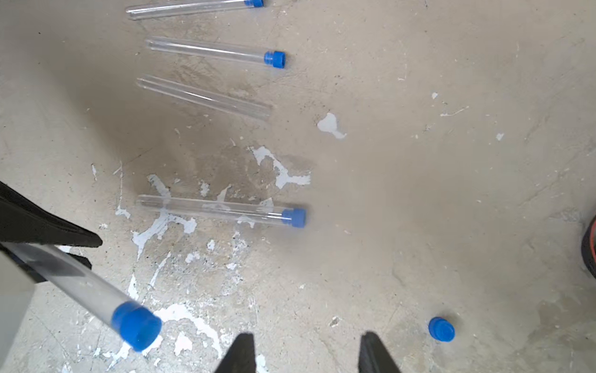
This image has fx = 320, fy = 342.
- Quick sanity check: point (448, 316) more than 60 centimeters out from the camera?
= no
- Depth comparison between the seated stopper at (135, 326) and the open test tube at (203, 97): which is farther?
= open test tube
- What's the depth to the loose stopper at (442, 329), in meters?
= 0.250
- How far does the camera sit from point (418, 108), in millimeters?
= 316
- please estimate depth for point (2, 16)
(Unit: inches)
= 15.1
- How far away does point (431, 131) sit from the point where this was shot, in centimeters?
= 30.8
